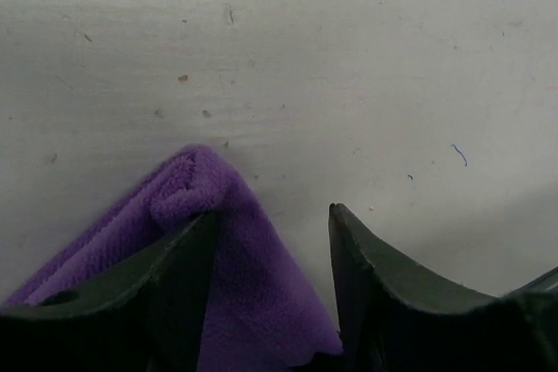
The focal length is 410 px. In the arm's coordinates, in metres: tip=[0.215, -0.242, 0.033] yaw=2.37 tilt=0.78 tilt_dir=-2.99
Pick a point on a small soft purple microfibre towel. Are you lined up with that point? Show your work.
Small soft purple microfibre towel: pixel (266, 323)
Spot straight below the gripper: (254, 195)
Error right in the image ≈ 0.001 m
Error up in the image ≈ -0.056 m
Image right, in the arm's axes = (cos(yaw), sin(yaw)) = (cos(2.37), sin(2.37)) = (-0.717, 0.697)
Image up, in the arm's axes = (-sin(yaw), cos(yaw)) = (-0.697, -0.717)
Move = error right × image right + error up × image up = 0.001 × (-0.717, 0.697) + (-0.056) × (-0.697, -0.717) = (0.038, 0.041) m
New position = tip + move = (0.215, -0.242) + (0.038, 0.041) = (0.253, -0.201) m
Length of the move = √(0.038² + 0.041²) = 0.056 m
Lined up (within 0.02 m)? 0.056 ≥ 0.02, so no
